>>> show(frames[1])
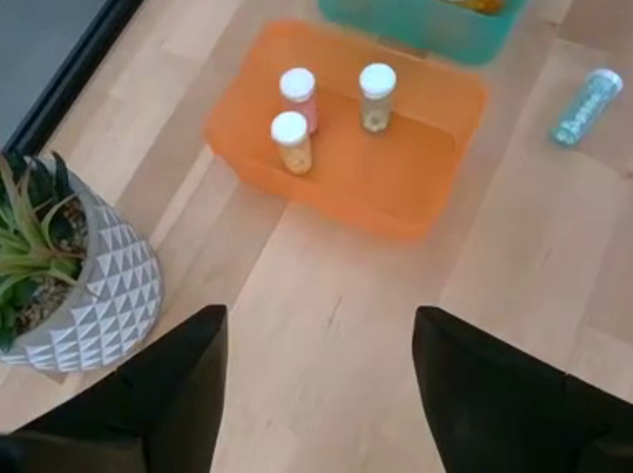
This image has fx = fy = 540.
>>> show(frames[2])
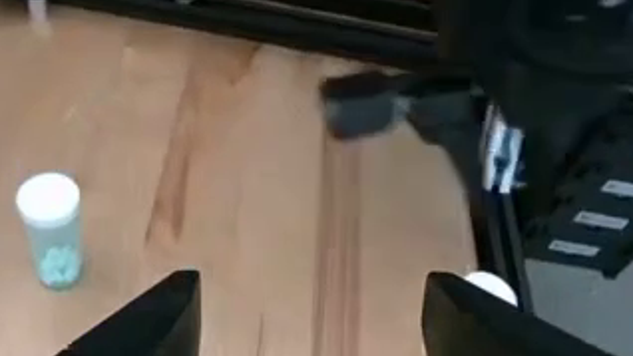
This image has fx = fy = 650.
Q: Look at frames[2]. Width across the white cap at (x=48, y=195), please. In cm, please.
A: 2.5 centimeters
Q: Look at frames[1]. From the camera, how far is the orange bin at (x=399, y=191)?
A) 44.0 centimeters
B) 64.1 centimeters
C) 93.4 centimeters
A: A
